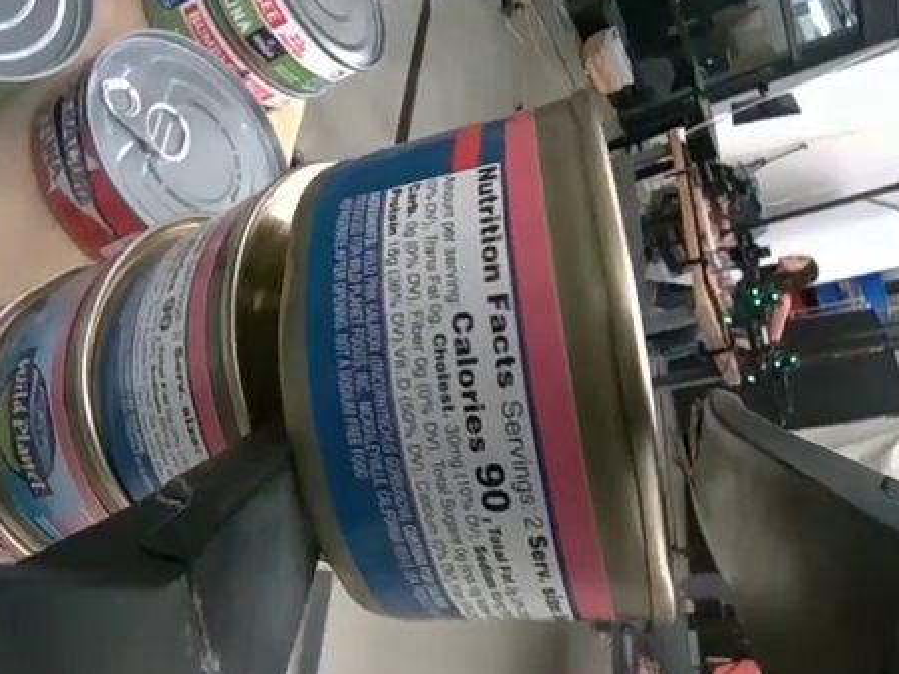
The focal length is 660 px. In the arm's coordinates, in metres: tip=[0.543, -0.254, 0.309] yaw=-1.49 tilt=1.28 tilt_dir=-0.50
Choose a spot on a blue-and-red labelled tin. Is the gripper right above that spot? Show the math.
Blue-and-red labelled tin: pixel (33, 469)
Where the gripper would land: (52, 522)
Error right in the picture ≈ -0.024 m
Error up in the picture ≈ 0.001 m
Picture right, in the arm's axes = (cos(yaw), sin(yaw)) = (cos(-1.49), sin(-1.49)) = (0.081, -0.997)
Picture up, in the arm's axes = (-sin(yaw), cos(yaw)) = (0.997, 0.081)
Move = error right · picture right + error up · picture up = -0.024 · (0.081, -0.997) + 0.001 · (0.997, 0.081) = (-0.001, 0.024) m
Goal = tip + move = (0.543, -0.254) + (-0.001, 0.024) = (0.542, -0.230) m
Distance to move = √((-0.001)² + 0.024²) = 0.024 m
Lined up (within 0.02 m)? 0.024 ≥ 0.02, so no
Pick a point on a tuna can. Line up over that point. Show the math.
Tuna can: pixel (467, 393)
Where the gripper would land: (52, 522)
Error right in the picture ≈ -0.027 m (as if seen from straight overhead; perspective puts the point's pixel right of the landing spot)
Error up in the picture ≈ -0.007 m (as if seen from straight overhead; perspective puts the point's pixel above the landing spot)
Picture right, in the arm's axes = (cos(yaw), sin(yaw)) = (cos(-1.49), sin(-1.49)) = (0.081, -0.997)
Picture up, in the arm's axes = (-sin(yaw), cos(yaw)) = (0.997, 0.081)
Move = error right · picture right + error up · picture up = -0.027 · (0.081, -0.997) + (-0.007) · (0.997, 0.081) = (-0.009, 0.026) m
Goal = tip + move = (0.543, -0.254) + (-0.009, 0.026) = (0.534, -0.228) m
Distance to move = √((-0.009)² + 0.026²) = 0.028 m
Lined up before the move (within 0.02 m)? 0.028 ≥ 0.02, so no
